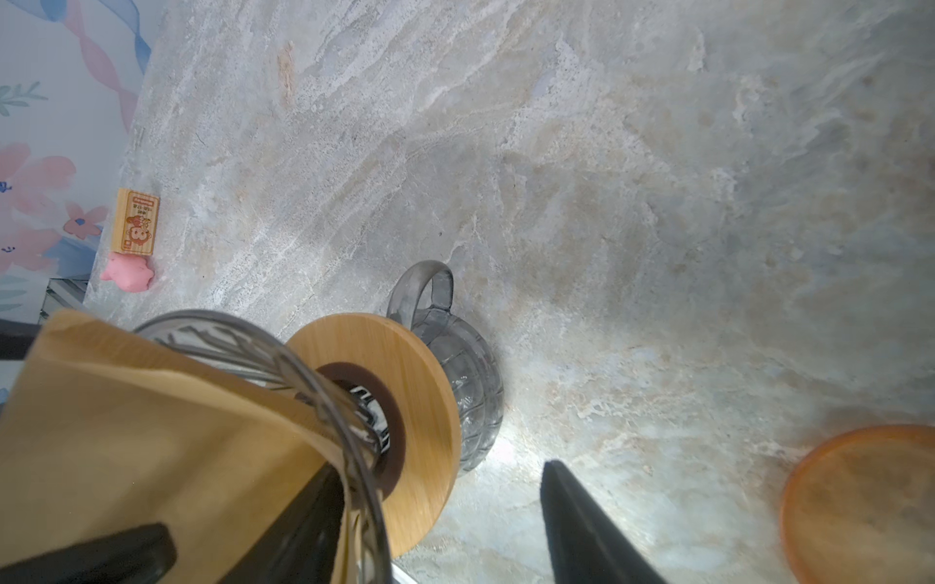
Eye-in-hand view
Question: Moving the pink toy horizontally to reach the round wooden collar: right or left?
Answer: right

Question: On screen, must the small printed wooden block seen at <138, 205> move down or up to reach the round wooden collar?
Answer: down

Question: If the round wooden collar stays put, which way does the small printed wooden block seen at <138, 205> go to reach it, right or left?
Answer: right

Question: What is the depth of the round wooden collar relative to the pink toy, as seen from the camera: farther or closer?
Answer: closer

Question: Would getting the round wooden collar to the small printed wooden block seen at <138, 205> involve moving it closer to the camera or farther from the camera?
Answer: farther

